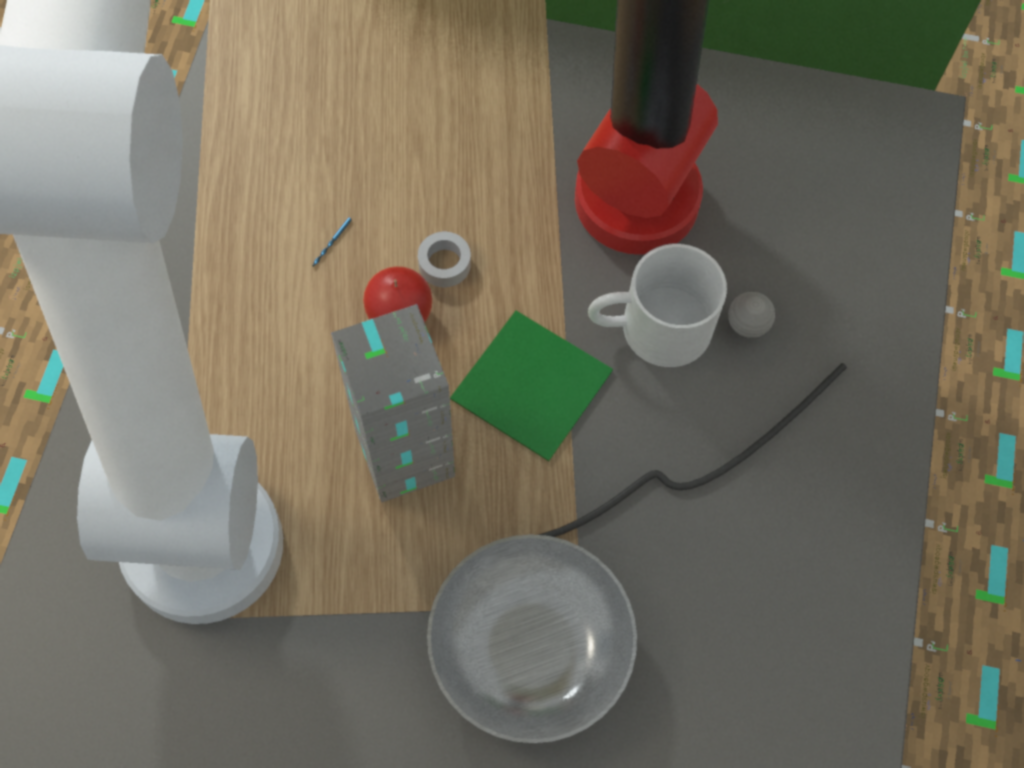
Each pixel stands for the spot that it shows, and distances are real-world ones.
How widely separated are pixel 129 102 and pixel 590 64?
0.76 meters

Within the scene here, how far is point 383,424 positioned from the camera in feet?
3.36

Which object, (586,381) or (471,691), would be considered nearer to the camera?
(471,691)

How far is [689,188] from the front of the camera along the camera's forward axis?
4.188ft

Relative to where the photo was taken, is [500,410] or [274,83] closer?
[500,410]

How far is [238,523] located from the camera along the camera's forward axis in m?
1.02

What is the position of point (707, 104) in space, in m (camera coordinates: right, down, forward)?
(0.175, -0.251, 1.196)

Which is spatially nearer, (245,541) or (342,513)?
(245,541)

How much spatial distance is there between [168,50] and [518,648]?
1.66 m

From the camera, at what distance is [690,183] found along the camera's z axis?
1.28m

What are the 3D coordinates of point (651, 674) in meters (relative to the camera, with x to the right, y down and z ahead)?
(0.118, 0.246, 1.126)

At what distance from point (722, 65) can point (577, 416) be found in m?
0.42

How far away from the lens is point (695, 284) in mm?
1244

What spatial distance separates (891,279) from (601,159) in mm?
318

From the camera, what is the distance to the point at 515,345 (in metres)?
1.24

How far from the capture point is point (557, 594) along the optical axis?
3.757ft

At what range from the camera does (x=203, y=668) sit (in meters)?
1.12
